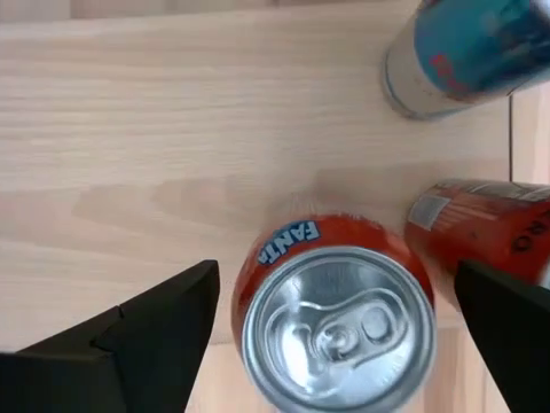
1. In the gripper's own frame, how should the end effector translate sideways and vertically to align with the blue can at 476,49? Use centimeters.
In gripper coordinates, pointing the fingers straight at the blue can at 476,49 calls for a shift of 4.3 centimeters to the right and 6.1 centimeters up.
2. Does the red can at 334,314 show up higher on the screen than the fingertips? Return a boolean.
False.
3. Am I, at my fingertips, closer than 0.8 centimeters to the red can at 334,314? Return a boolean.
False
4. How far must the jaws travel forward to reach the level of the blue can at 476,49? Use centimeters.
Still 3.0 centimeters.
